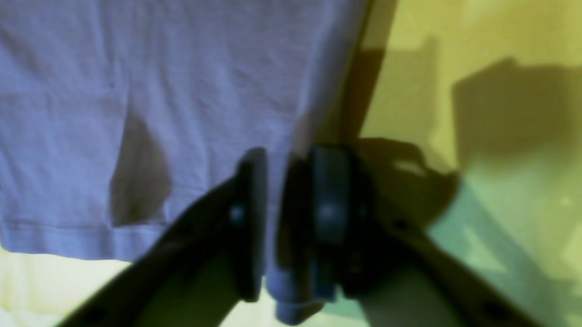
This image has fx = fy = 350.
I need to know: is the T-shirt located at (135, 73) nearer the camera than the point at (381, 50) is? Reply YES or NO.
NO
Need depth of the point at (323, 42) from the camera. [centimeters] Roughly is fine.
approx. 13 centimeters
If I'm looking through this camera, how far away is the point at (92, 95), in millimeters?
approx. 184 millimeters
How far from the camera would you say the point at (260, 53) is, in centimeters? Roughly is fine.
approx. 14 centimeters
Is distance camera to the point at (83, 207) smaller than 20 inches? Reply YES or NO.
YES
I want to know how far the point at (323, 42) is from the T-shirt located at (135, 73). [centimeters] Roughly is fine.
approx. 9 centimeters
